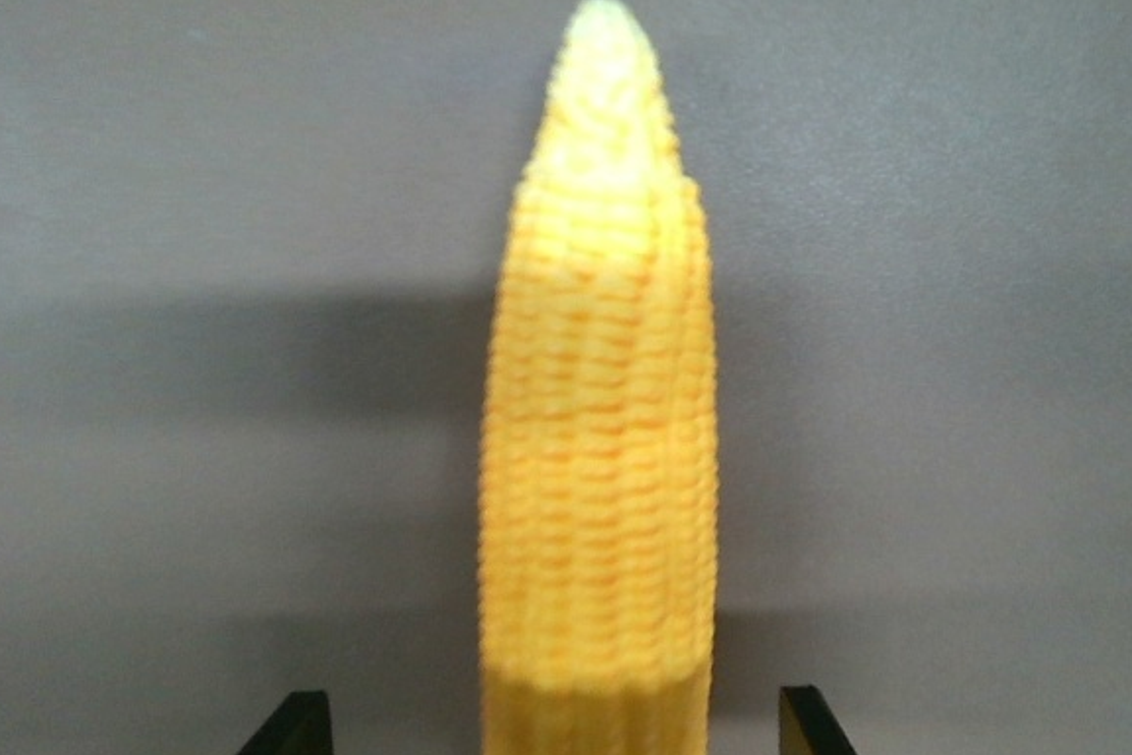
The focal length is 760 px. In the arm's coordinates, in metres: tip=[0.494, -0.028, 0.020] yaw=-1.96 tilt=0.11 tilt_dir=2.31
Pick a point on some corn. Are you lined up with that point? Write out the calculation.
Corn: pixel (600, 386)
Where the gripper would land: (558, 700)
Gap right in the picture ≈ 0.010 m
Gap up in the picture ≈ 0.070 m
Picture right, in the arm's axes = (cos(yaw), sin(yaw)) = (cos(-1.96), sin(-1.96)) = (-0.379, -0.925)
Picture up, in the arm's axes = (-sin(yaw), cos(yaw)) = (0.925, -0.379)
Move = gap right × picture right + gap up × picture up = 0.010 × (-0.379, -0.925) + 0.070 × (0.925, -0.379) = (0.061, -0.036) m
Target = tip + move = (0.494, -0.028) + (0.061, -0.036) = (0.555, -0.064) m
Length of the move = √(0.061² + (-0.036)²) = 0.071 m
Lined up (within 0.02 m)? 0.071 ≥ 0.02, so no
